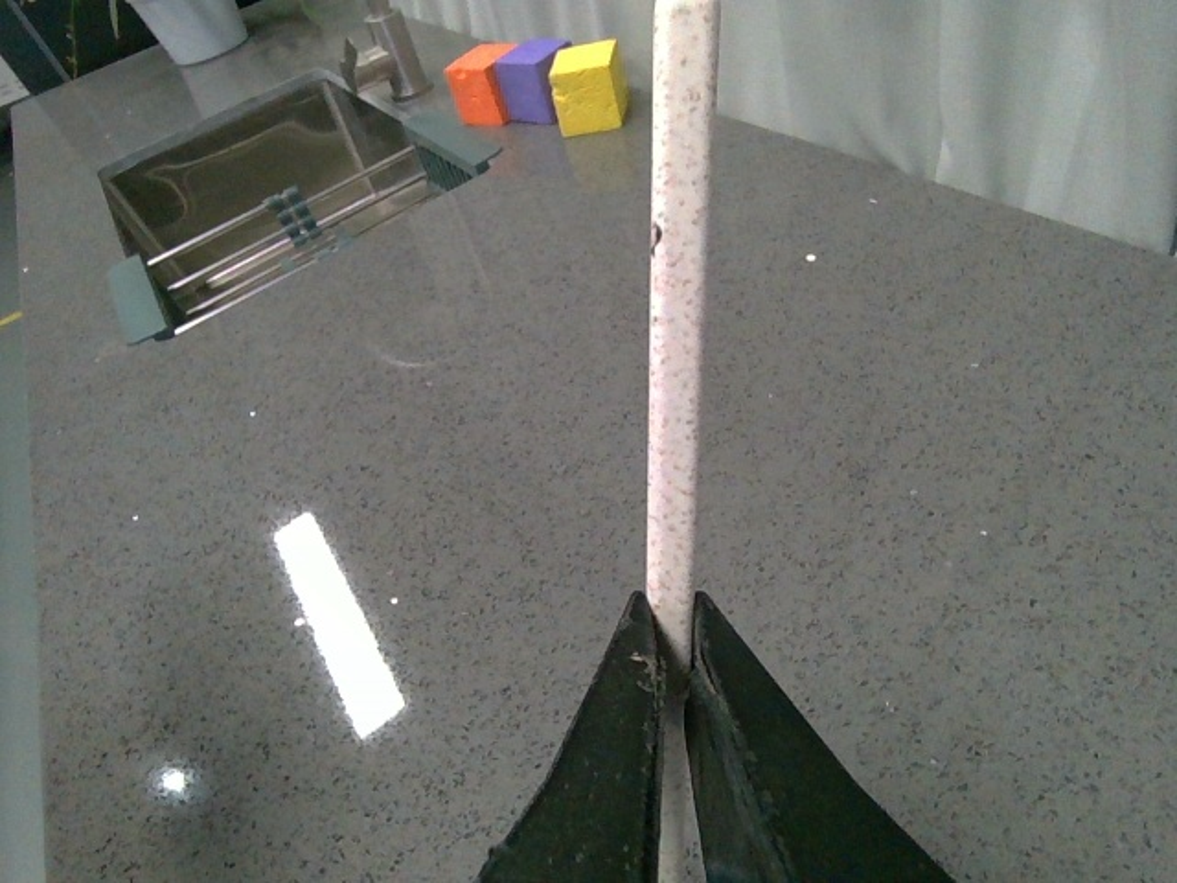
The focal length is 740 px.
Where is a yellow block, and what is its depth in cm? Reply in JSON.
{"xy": [591, 91], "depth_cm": 67.7}
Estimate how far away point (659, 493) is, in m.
0.087
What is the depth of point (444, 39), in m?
1.039
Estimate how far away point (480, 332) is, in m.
0.533
